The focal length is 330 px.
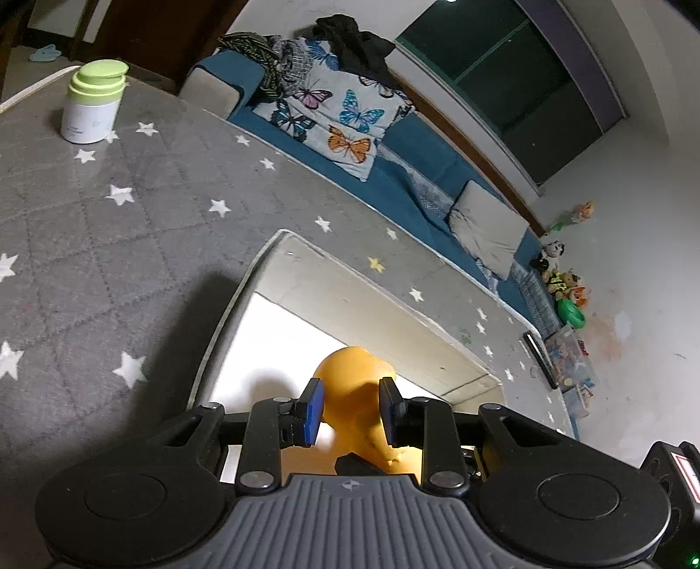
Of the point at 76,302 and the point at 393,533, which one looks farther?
the point at 76,302

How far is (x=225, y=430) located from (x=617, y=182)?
298.7 centimetres

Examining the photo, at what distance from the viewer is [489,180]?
80.82 inches

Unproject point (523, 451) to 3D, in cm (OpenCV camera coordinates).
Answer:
(4.2, 3.5, 6.6)

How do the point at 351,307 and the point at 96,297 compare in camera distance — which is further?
the point at 351,307

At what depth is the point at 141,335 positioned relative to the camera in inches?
6.74

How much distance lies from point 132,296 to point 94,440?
0.098 meters

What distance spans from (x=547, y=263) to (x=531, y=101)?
1.331 meters

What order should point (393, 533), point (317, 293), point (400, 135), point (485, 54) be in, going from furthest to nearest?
point (485, 54) > point (400, 135) > point (317, 293) > point (393, 533)

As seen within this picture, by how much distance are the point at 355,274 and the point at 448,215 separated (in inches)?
70.49

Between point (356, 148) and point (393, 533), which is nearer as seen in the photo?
point (393, 533)

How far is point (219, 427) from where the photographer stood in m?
0.085

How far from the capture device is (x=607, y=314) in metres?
1.728

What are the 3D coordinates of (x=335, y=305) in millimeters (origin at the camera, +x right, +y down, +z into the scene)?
(-14, -2, 253)

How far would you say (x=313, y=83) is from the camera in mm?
1107

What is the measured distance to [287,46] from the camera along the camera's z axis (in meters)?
0.958

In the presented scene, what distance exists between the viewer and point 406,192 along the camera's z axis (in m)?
1.628

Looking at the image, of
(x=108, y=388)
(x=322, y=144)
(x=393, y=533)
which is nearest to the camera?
(x=393, y=533)

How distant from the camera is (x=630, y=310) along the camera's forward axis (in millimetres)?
1582

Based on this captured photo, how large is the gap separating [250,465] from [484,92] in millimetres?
2687

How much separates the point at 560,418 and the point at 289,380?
661mm

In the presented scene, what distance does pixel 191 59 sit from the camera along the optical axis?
3.981 feet

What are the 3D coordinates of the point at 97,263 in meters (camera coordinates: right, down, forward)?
(-0.173, -0.030, 0.169)
